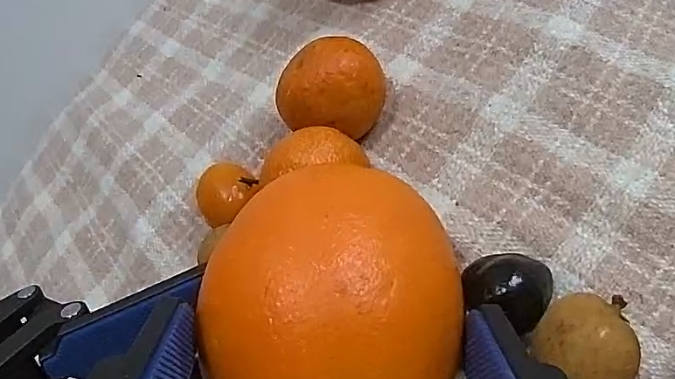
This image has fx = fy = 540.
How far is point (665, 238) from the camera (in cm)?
12.4
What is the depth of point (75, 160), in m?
0.286
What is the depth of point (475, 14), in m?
0.195
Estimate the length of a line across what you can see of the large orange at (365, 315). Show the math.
Physical span ≈ 5.9 cm
Edge pixels: (198, 297), (462, 326)
Apparent span = √((462 - 198)² + (326 - 297)²) = 266 px
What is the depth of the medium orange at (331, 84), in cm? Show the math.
Physical span ≈ 3.7 cm
Edge pixels: (281, 76), (385, 94)
Apparent span = √((385 - 281)² + (94 - 76)²) = 106 px
Depth = focal length · physical span / apparent span = 540 · 3.7 / 106 = 18.8 cm
